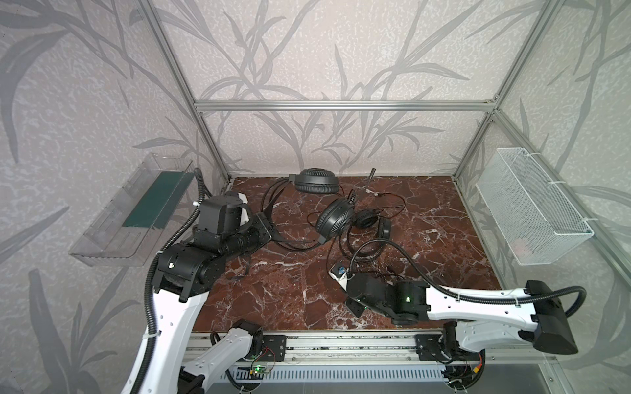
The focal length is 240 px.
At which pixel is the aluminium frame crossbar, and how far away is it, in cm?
(199, 105), 95.7 cm
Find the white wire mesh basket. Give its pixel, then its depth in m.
(533, 231), 0.790 m
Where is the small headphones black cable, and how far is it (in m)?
(376, 194), 1.157 m
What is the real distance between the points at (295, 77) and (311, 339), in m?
0.92
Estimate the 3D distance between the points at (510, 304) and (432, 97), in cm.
80.2
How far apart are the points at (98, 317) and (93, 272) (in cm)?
11.5
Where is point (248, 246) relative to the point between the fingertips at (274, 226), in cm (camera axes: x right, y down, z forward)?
-2.1, 2.7, -13.2
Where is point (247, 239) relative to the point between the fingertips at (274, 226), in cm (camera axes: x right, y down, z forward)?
-2.3, 1.1, -13.5
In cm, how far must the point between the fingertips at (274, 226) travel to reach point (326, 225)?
18.1
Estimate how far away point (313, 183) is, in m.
0.51
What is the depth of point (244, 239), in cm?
48.6
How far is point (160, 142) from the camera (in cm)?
81.3
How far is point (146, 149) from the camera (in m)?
0.75
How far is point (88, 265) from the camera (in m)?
0.56
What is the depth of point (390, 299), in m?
0.54
